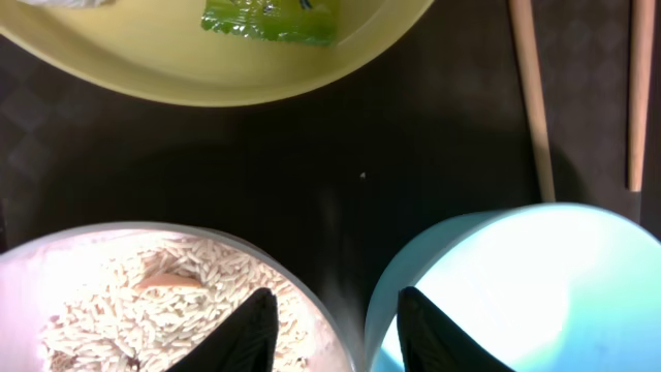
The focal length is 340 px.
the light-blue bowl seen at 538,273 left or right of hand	right
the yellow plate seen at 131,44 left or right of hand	left
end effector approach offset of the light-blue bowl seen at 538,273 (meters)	0.038
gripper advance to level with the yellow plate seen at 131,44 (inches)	2.1
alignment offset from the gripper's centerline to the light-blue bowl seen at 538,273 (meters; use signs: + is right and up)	0.086, -0.021
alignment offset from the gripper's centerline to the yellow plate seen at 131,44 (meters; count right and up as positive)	-0.068, 0.066
